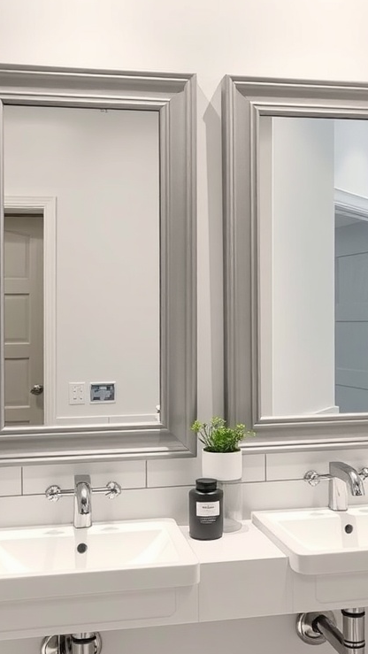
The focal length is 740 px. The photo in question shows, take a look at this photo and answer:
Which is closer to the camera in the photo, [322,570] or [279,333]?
[322,570]

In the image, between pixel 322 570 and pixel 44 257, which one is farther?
pixel 44 257

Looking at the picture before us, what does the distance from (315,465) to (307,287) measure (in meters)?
0.50

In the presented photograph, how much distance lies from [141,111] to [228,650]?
148 cm

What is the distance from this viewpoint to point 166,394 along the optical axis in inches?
77.8

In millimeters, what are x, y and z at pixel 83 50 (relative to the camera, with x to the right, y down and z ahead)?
(-262, -721, 1966)

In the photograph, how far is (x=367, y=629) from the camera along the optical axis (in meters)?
2.09

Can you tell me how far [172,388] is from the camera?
198cm

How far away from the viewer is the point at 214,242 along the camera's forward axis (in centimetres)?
203

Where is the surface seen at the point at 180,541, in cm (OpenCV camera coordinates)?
(-1, 51, 173)

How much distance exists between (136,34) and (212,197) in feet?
1.54

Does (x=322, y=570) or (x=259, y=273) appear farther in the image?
(x=259, y=273)

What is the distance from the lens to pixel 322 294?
6.80 feet

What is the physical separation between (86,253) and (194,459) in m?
0.63

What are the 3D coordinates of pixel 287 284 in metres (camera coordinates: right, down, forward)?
(0.29, -0.12, 2.05)

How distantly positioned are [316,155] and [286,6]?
415 mm

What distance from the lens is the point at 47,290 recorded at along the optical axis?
194 centimetres

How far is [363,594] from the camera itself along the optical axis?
167cm

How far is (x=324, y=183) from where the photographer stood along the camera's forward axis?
2085 millimetres

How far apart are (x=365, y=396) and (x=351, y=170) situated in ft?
2.12

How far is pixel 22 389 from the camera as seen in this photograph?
1.92m
